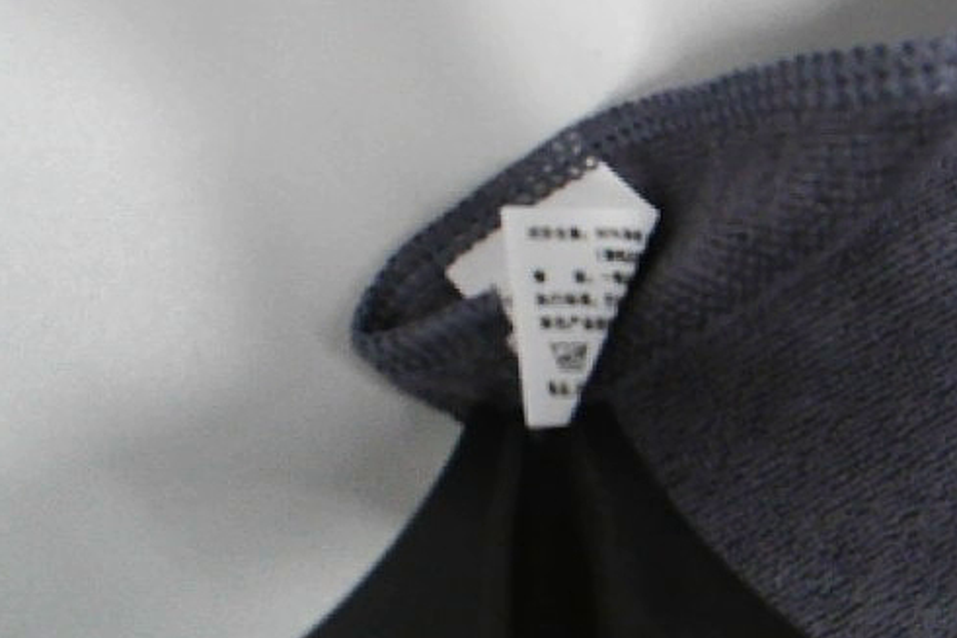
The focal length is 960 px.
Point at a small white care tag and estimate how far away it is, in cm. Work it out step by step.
Pixel: (570, 305)
Opposite edges: (467, 250), (615, 316)
Size in the image = √((615 − 467)² + (316 − 250)²) = 162 px
Physical size ≈ 2.0 cm
Depth = focal length × physical size / size in the image = 960 × 2.0 / 162 = 11.9 cm
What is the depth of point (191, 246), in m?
0.11
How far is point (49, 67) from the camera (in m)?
0.11
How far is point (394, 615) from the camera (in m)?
0.07
